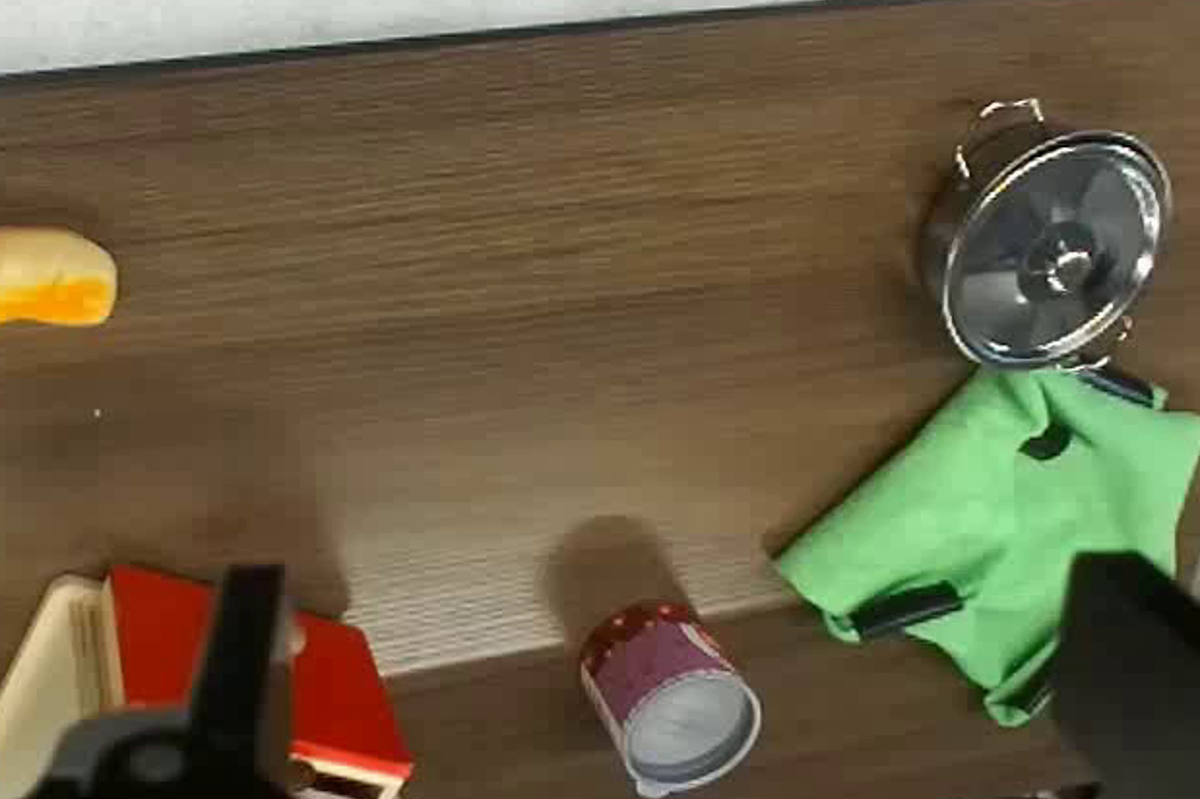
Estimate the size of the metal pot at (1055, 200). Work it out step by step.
Actual span ≈ 10.1 cm
Opposite edges: (993, 364), (1086, 130)
Span in the image = √((1086 - 993)² + (364 - 130)²) = 252 px
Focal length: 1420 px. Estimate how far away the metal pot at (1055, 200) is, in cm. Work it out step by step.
Distance = focal length × actual span / span in the image = 1420 × 10.1 / 252 = 56.9 cm
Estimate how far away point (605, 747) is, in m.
0.705
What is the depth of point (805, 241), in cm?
58.0
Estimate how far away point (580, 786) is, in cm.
71.3
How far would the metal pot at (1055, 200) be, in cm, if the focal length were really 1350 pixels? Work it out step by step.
Distance = focal length × actual span / span in the image = 1350 × 10.1 / 252 = 54.1 cm
